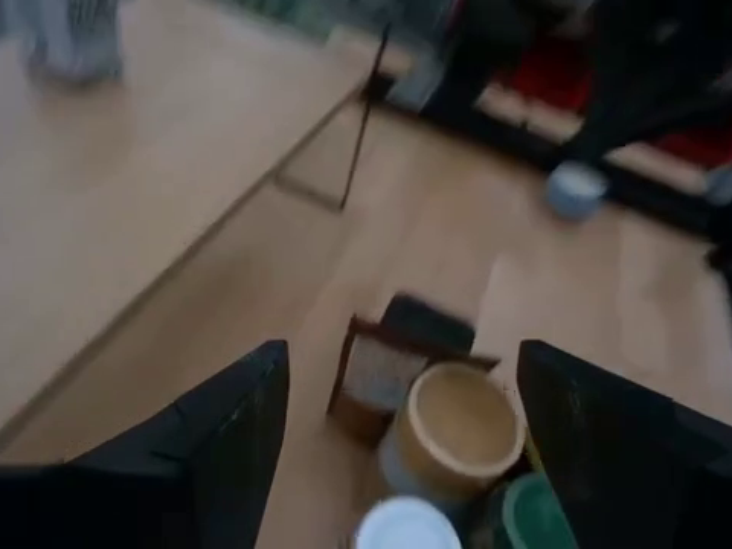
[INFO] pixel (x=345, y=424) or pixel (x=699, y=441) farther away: Pixel (x=345, y=424).
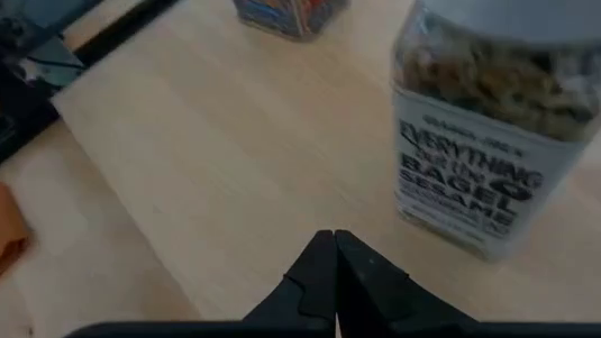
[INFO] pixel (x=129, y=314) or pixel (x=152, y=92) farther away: Pixel (x=129, y=314).
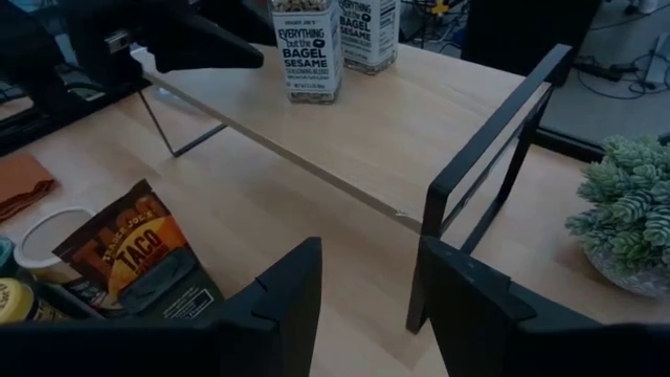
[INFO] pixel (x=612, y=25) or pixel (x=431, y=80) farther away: Pixel (x=612, y=25).
